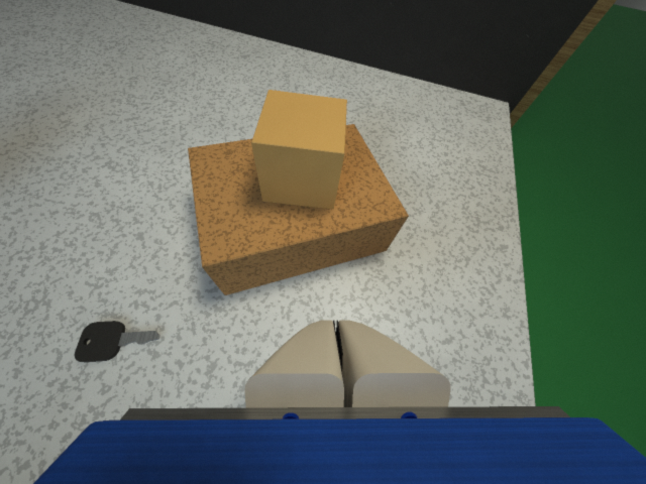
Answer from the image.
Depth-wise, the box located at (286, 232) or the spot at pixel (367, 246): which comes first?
the box located at (286, 232)

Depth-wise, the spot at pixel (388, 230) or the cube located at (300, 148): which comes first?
the cube located at (300, 148)

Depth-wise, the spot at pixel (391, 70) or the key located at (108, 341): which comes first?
the key located at (108, 341)

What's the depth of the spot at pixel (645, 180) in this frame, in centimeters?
130.7 centimeters

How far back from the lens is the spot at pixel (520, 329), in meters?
0.194 meters

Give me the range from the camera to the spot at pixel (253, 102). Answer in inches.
12.0 inches

